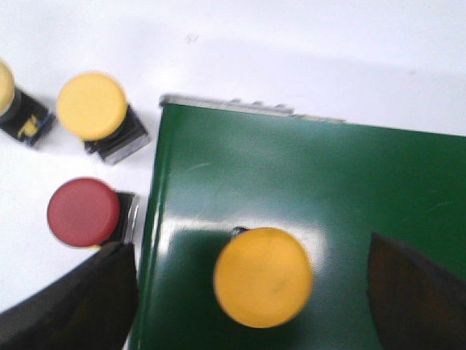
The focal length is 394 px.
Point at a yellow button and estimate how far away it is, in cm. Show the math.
Position in the image: (263, 276)
Edges: (213, 277), (313, 277)
Size in pixels = 313 - 213 = 100 px
True size: about 4.2 cm
Distance from the camera = focal length * true size / size in pixels = 394 * 4.2 / 100 = 16.5 cm
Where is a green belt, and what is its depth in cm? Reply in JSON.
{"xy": [331, 202], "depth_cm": 23.6}
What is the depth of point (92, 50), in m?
0.307
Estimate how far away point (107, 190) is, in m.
0.224
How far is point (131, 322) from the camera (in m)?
0.107
